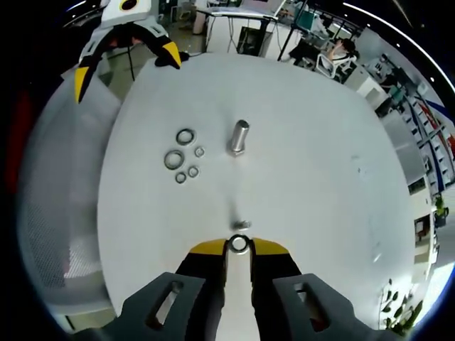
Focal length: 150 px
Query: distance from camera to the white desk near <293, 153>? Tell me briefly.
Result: Approximately 27.8 cm.
